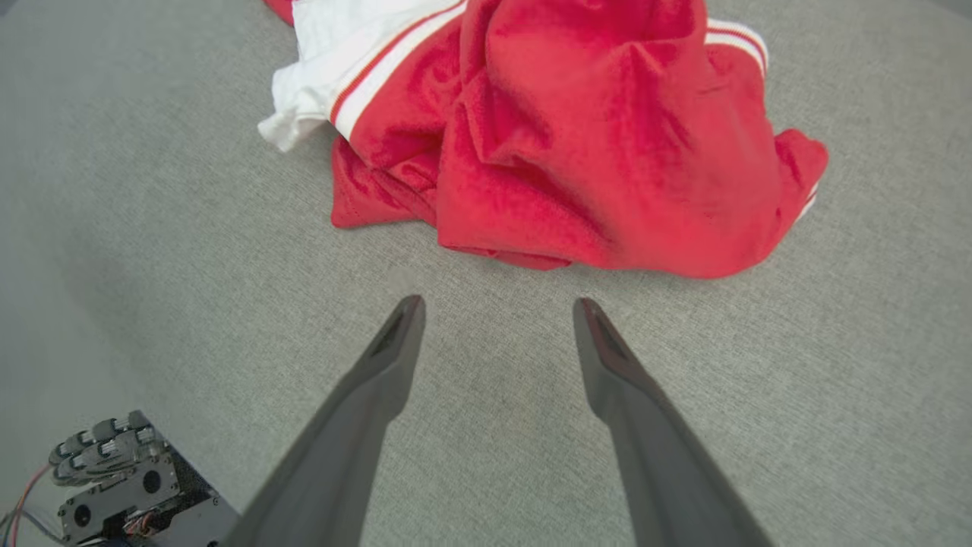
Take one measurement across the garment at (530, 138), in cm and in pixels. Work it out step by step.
Actual size ≈ 24.7 cm
Opposite edges: (266, 138), (808, 138)
Apparent size = 808 - 266 = 542 px
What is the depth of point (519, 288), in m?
0.18
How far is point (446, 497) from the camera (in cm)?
17.4
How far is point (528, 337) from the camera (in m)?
0.18
